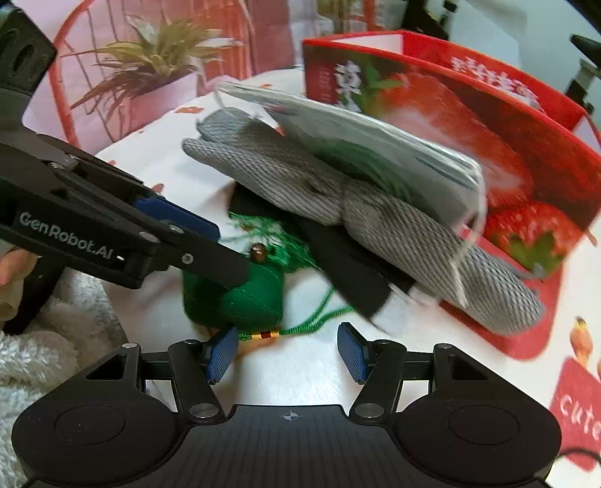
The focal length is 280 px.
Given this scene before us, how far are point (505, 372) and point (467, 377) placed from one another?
0.135m

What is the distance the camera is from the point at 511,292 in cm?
12.2

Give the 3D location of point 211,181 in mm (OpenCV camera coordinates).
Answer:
(-85, -90, 297)

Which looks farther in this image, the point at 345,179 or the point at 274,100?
the point at 345,179

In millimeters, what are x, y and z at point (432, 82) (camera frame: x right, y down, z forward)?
(110, -137, 160)

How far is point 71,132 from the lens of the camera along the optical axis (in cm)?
33.3

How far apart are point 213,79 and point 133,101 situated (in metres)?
0.174

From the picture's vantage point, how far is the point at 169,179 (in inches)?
12.28

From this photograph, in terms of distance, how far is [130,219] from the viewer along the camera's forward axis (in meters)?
0.094

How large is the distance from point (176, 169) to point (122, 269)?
28.0 cm

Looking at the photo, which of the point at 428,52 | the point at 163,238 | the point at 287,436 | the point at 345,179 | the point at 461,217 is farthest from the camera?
the point at 428,52

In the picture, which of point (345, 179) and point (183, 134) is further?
point (183, 134)

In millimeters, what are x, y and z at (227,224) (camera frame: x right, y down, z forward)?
(-55, -35, 252)

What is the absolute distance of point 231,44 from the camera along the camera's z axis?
0.440 metres

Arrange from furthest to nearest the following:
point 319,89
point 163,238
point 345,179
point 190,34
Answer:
point 190,34 > point 319,89 > point 345,179 > point 163,238

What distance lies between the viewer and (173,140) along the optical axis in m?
0.373

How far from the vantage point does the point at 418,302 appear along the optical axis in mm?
185

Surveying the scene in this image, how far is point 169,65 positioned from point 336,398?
1.849ft

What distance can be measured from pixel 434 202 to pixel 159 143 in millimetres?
394

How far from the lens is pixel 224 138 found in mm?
212

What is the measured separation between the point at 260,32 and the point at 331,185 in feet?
1.736

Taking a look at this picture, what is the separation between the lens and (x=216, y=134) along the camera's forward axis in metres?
0.215
